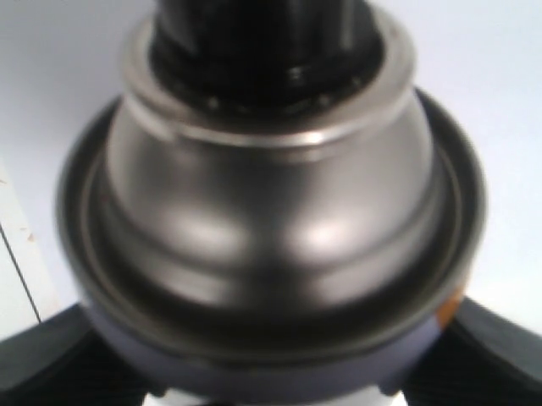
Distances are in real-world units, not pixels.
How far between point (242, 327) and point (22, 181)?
4.65 inches

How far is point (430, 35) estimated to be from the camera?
0.523 ft

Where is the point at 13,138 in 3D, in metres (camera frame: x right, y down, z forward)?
(-0.090, -0.017, 0.148)

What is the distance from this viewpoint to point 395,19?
15.6 centimetres

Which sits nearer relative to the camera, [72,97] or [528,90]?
[72,97]

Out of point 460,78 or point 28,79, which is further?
point 460,78

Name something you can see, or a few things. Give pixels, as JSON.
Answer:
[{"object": "black nozzle", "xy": [258, 46]}, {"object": "dome", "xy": [271, 212]}]

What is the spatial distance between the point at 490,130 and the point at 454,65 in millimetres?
33

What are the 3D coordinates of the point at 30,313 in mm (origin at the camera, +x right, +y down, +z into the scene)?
(-96, 51, 168)

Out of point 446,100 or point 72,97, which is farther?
point 446,100

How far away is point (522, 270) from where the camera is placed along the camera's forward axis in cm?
20.1

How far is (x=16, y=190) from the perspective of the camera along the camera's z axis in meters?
0.15

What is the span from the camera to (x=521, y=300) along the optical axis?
20.7 centimetres

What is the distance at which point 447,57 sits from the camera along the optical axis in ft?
0.54

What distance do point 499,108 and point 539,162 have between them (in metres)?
0.03

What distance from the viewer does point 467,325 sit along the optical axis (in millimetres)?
76

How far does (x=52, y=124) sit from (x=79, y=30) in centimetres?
3.4

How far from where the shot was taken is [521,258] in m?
0.20
